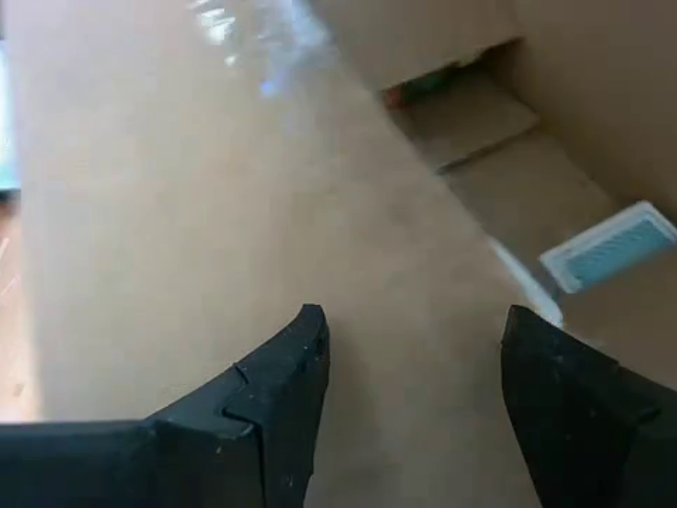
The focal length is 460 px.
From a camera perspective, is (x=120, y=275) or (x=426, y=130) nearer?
(x=120, y=275)

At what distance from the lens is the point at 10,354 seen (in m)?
0.25

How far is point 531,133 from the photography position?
0.953ft

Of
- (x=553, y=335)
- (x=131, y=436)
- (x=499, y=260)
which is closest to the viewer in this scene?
(x=131, y=436)

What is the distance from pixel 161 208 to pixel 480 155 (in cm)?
20.9

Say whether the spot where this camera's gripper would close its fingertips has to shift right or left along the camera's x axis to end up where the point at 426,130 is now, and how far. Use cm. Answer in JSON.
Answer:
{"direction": "right", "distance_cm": 3.8}

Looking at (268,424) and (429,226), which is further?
(429,226)

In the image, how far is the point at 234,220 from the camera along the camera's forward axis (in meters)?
0.14

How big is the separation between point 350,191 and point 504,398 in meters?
0.07

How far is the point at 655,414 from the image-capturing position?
57mm

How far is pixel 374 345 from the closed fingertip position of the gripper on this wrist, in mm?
14

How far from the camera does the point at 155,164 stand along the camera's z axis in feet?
0.52

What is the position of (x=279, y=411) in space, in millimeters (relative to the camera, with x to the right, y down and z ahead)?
(-8, 23, 67)

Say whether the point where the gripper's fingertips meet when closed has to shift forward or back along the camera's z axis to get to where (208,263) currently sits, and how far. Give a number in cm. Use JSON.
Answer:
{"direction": "forward", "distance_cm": 2.7}

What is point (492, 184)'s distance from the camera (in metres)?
0.28

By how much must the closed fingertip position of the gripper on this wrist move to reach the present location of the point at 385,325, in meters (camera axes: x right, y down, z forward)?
(-0.008, 0.000, 0.008)

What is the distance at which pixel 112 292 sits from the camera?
0.14 meters

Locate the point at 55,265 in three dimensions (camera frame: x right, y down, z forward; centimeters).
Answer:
(-8.5, 0.4, 14.6)

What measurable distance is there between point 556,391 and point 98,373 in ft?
0.38

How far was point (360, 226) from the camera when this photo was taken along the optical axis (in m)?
0.13

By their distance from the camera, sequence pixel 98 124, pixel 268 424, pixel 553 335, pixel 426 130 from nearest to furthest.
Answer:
pixel 268 424 → pixel 553 335 → pixel 98 124 → pixel 426 130

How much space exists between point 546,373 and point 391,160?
80 mm

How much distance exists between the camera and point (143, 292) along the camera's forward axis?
0.14m

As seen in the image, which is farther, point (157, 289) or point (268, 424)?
point (157, 289)

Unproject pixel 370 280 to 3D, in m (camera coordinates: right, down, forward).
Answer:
(0.009, 0.007, 0.123)
